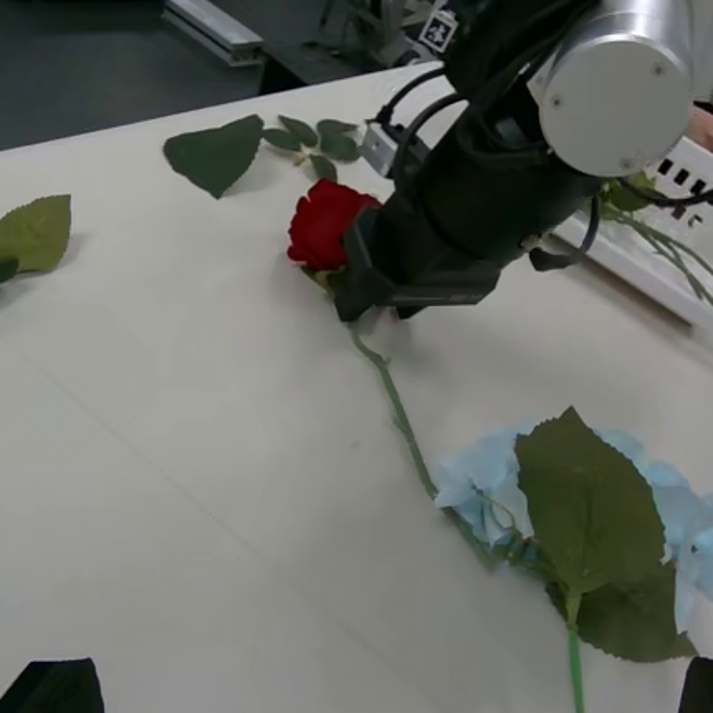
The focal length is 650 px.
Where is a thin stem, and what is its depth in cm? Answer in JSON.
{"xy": [574, 657], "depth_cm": 35.8}
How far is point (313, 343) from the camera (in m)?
0.46
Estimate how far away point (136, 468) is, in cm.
34.0
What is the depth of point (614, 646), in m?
0.37
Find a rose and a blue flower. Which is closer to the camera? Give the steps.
Rose: at (318, 227), depth ~ 48.3 cm
Blue flower: at (483, 483), depth ~ 35.9 cm
Comparison: 35.9 < 48.3
Closer: blue flower
